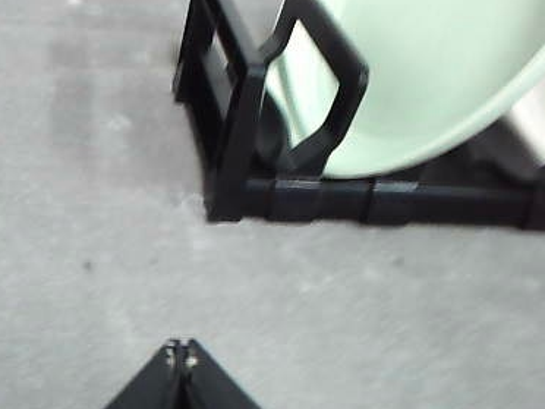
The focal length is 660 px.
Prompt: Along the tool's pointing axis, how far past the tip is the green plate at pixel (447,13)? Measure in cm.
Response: ~21.6 cm

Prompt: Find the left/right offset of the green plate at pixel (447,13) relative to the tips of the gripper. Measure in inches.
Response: 4.9 in to the right

